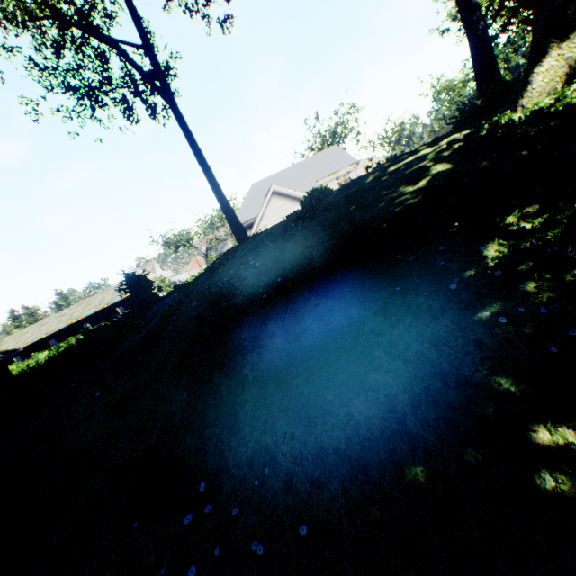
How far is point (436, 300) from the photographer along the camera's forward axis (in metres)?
3.72

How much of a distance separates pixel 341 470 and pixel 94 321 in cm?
4702

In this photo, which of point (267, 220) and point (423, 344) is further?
point (267, 220)

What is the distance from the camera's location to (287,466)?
302 cm

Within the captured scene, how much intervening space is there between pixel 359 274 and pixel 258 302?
93.5 inches

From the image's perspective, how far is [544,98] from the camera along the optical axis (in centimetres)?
600

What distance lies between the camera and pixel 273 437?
3381 mm

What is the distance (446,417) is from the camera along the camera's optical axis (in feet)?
8.70

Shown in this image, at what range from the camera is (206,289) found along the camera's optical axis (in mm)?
9641

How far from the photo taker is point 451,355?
122 inches

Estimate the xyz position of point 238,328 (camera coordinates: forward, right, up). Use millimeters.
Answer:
(5879, -1001, -836)

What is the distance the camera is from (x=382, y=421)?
2898 millimetres

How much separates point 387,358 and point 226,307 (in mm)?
4503

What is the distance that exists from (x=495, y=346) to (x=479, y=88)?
12899 mm

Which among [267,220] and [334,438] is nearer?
[334,438]

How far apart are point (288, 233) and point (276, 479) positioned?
269 inches

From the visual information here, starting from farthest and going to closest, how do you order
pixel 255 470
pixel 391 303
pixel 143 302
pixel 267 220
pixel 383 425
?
pixel 267 220
pixel 143 302
pixel 391 303
pixel 255 470
pixel 383 425

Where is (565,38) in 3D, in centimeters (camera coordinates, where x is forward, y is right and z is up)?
(583, 562, 506)

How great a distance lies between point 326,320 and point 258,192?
43571 mm

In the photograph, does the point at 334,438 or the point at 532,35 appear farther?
the point at 532,35

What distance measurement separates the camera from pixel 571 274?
304cm

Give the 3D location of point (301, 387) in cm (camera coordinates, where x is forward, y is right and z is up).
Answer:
(376, 17, -130)

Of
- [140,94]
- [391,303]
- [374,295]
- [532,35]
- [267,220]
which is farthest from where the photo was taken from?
[267,220]
